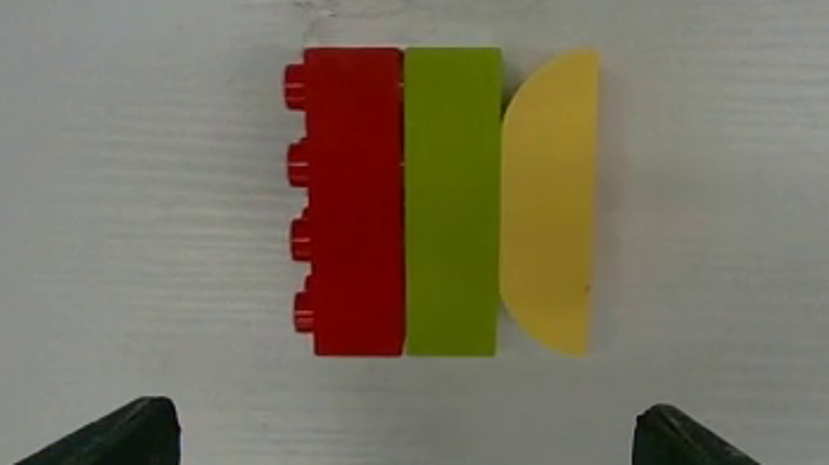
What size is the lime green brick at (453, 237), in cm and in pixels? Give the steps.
Physical span ≈ 6.2 cm
Opposite edges: (453, 48), (453, 354)
Span in the image = 354 - 48 = 306 px
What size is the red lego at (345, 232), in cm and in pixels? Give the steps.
Physical span ≈ 6.3 cm
Opposite edges: (343, 48), (347, 354)
Span in the image = √((347 - 343)² + (354 - 48)²) = 306 px
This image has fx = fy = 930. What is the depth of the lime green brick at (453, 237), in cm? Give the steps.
Distance = focal length · physical span / span in the image = 930 · 6.2 / 306 = 18.8 cm
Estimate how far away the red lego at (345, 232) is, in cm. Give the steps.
Distance = focal length · physical span / span in the image = 930 · 6.3 / 306 = 19.1 cm
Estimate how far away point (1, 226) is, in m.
0.223
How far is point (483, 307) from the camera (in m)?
0.195
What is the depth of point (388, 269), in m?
0.193
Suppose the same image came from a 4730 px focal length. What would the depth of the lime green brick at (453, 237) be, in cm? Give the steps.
Distance = focal length · physical span / span in the image = 4730 · 6.2 / 306 = 95.8 cm
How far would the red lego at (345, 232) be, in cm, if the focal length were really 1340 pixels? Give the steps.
Distance = focal length · physical span / span in the image = 1340 · 6.3 / 306 = 27.6 cm
